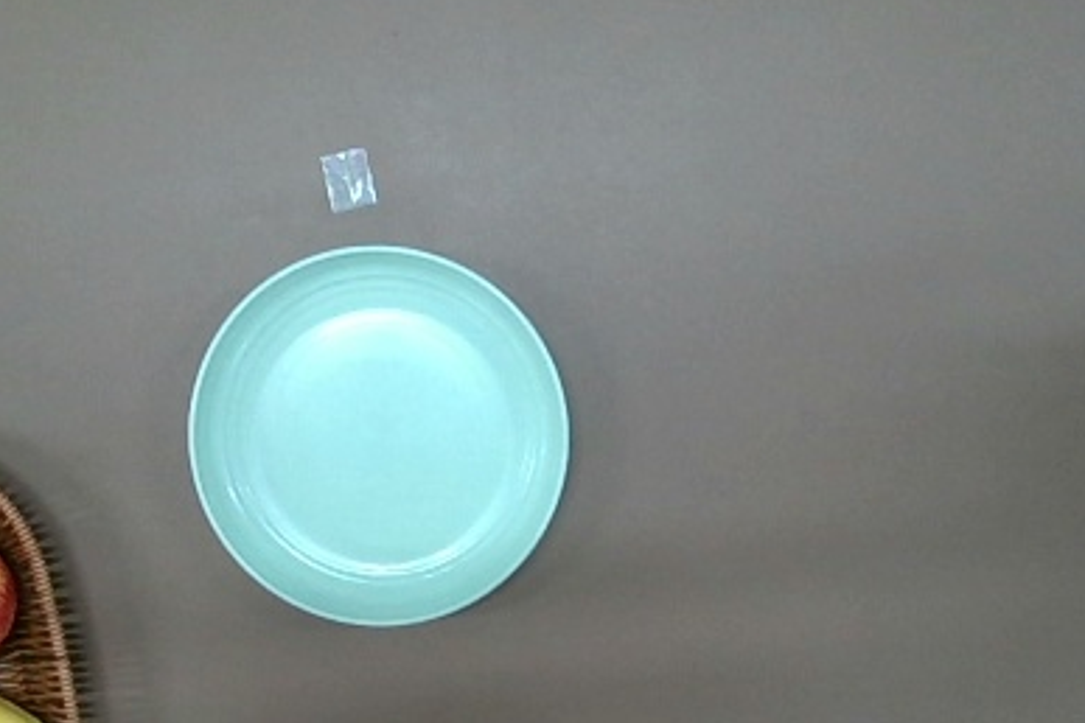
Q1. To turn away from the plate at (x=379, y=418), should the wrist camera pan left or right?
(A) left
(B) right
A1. B

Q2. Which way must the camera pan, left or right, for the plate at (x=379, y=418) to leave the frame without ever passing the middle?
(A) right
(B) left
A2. A

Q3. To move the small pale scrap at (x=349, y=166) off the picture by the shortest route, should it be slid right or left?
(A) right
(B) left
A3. B

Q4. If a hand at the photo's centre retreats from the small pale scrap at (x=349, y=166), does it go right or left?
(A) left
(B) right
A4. B

